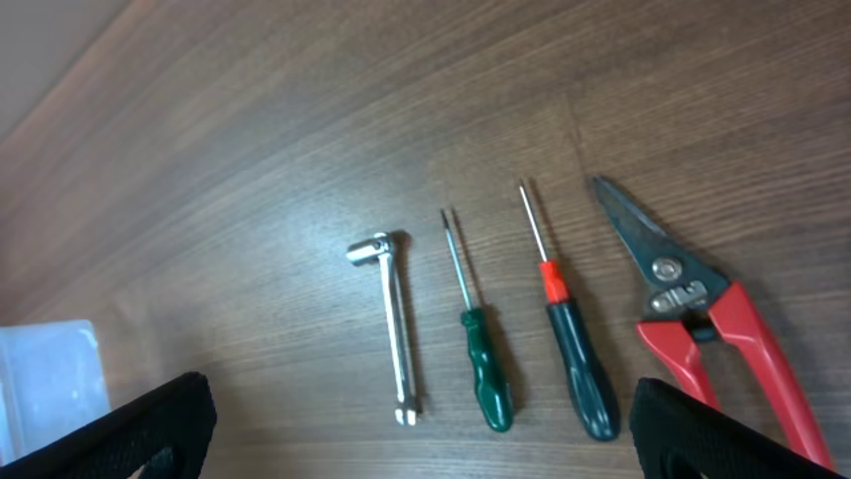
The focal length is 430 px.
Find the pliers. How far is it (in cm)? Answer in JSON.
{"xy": [698, 306], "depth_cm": 20.6}
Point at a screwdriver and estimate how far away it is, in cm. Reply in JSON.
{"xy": [589, 386], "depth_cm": 22.3}
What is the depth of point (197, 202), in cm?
40.3
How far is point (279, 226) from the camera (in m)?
0.353
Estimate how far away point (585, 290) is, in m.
0.241
